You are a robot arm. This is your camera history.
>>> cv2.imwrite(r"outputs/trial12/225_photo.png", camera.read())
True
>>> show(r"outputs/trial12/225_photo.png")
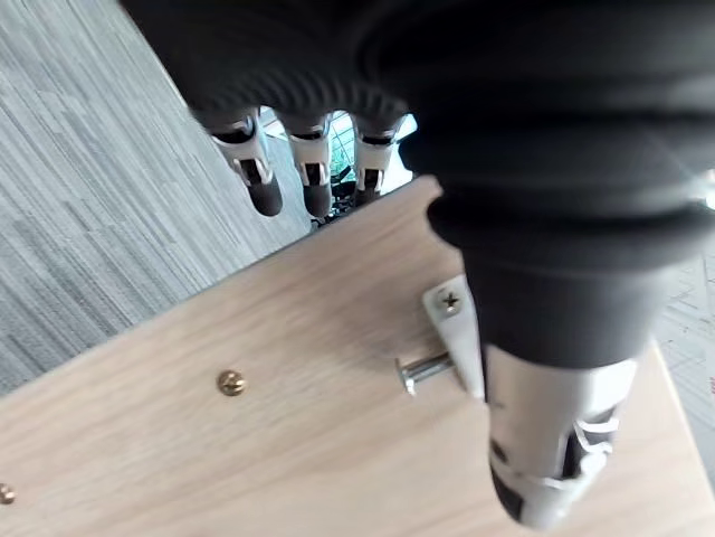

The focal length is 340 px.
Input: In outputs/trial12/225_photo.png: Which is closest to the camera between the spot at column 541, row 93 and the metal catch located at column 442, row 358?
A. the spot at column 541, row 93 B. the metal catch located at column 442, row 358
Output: A
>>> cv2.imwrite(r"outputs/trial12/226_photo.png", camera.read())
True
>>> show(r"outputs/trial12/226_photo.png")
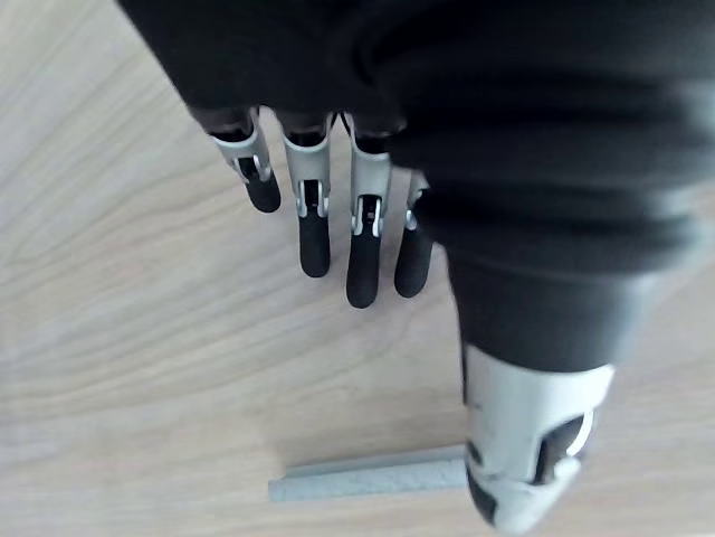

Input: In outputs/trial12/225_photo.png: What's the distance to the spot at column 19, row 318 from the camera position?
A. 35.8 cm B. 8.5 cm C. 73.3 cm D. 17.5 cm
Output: C
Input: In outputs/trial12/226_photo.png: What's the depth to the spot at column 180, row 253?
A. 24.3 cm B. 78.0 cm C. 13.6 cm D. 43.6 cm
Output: A
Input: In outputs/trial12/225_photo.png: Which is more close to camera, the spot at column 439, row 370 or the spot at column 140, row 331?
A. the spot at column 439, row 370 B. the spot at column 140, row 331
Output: A
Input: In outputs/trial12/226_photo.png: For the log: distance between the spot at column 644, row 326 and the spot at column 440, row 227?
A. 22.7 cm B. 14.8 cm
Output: B
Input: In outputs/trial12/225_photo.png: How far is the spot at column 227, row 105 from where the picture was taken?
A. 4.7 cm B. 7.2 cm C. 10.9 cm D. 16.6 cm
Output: B
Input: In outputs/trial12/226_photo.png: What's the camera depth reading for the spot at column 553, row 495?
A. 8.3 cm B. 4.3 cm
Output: A
